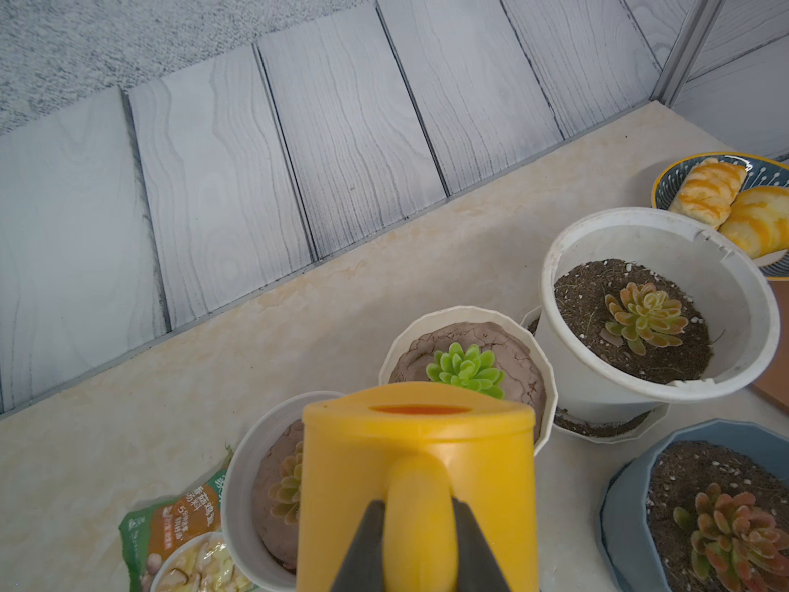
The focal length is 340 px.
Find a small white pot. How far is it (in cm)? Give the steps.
Pixel: (659, 239)
Endpoints: (627, 208), (676, 402)
Apparent size = √((676 − 627)² + (402 − 208)²) = 200 px
Real size ≈ 16.6 cm
Distance = focal length × real size / apparent size = 340 × 16.6 / 200 = 28.2 cm
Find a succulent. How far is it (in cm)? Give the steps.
Pixel: (458, 369)
Endpoints: (434, 357), (504, 376)
Apparent size = √((504 − 434)² + (376 − 357)²) = 73 px
Real size ≈ 5.6 cm
Distance = focal length × real size / apparent size = 340 × 5.6 / 73 = 26.1 cm
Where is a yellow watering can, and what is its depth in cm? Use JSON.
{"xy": [418, 511], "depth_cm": 6.2}
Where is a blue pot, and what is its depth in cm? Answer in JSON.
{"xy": [632, 553], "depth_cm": 23.4}
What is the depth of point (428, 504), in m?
0.063
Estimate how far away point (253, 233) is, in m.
0.436
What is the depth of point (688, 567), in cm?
22.0
